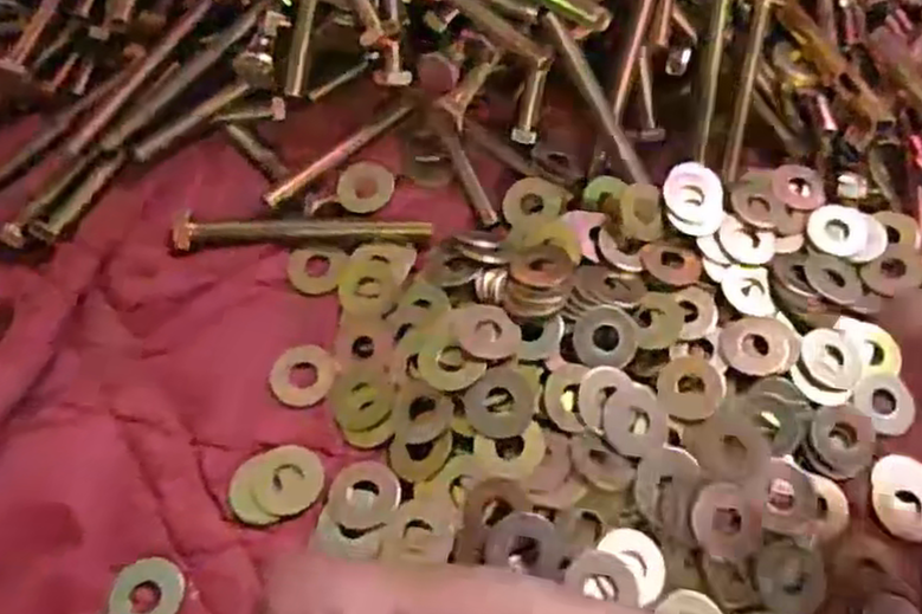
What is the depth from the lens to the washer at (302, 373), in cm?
32.0
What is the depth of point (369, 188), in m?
0.359
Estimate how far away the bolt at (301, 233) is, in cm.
34.7
